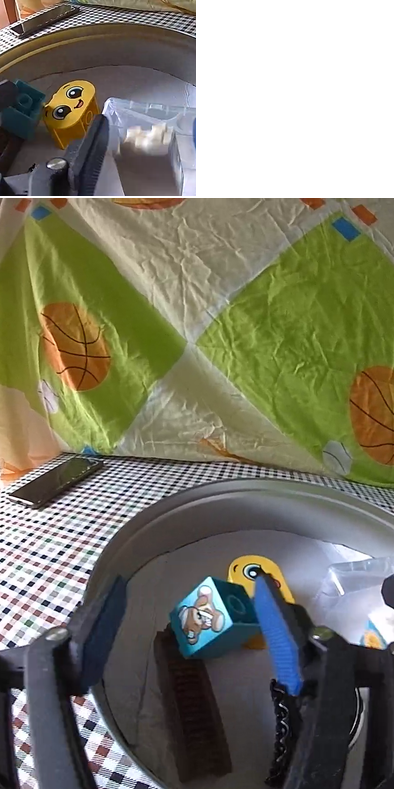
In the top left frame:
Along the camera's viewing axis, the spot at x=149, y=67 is 271 millimetres out.
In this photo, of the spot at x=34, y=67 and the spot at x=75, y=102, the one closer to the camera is the spot at x=75, y=102.
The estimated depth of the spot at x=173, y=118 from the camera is 148 millimetres.
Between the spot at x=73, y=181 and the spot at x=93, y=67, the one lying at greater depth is the spot at x=93, y=67.
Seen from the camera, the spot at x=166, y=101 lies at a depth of 230 millimetres.
